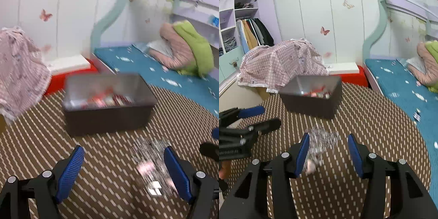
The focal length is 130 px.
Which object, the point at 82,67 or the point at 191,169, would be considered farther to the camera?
the point at 82,67

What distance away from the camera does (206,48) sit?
3.147ft

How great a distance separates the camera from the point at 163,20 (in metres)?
1.47

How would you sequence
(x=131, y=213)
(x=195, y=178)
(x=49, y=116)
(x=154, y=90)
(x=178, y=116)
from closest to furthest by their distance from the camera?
(x=195, y=178)
(x=131, y=213)
(x=49, y=116)
(x=178, y=116)
(x=154, y=90)

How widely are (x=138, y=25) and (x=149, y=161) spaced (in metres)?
1.69

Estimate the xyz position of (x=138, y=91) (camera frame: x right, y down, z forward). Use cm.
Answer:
(5.8, -3.7, 26.7)

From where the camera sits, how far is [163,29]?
1.15 metres

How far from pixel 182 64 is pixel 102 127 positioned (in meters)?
1.20

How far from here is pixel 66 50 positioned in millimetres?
1286

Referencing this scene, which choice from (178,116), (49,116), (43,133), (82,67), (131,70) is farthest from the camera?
(82,67)

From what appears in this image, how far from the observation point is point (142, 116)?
20.8cm

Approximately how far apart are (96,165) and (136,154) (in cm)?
6.6

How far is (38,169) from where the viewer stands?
0.539ft

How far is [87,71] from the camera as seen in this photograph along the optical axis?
1194 mm

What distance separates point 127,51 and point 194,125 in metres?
1.36

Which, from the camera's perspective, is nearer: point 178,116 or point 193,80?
point 178,116

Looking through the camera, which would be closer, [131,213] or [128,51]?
[131,213]

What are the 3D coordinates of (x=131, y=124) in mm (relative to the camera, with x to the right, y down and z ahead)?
(37, 24, 217)

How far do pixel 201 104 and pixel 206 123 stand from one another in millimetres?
689

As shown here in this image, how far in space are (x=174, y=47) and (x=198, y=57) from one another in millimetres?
254

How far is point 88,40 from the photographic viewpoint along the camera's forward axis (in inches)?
51.94

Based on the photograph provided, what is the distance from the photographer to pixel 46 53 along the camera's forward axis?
3.904ft

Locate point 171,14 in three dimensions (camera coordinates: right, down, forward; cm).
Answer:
(86.1, -140.9, 141.5)
